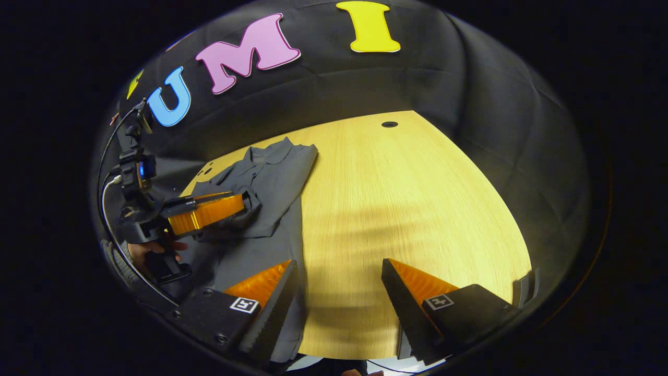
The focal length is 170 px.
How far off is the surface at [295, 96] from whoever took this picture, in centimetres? 50.2 cm.
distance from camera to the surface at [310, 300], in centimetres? 17.8 cm.
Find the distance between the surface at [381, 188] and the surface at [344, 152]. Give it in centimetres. 18.6 cm.
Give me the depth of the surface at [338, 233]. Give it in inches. 9.9 in.
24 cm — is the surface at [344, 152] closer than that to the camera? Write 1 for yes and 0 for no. 0
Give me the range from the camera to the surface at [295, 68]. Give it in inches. 15.4 in.
